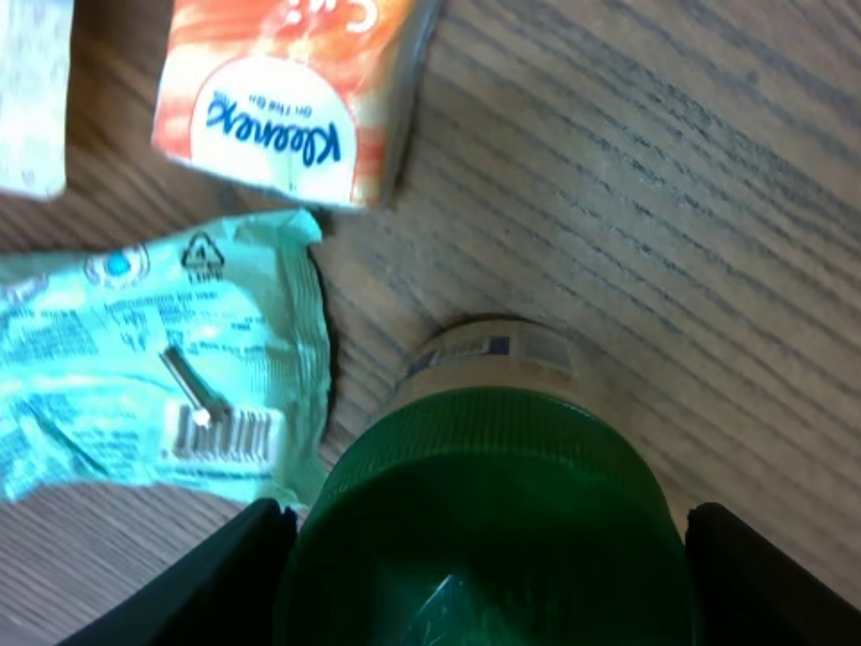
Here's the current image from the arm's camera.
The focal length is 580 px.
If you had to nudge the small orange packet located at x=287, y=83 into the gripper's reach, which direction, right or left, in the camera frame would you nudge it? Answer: Right
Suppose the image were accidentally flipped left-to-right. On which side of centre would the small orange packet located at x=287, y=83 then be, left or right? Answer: Right
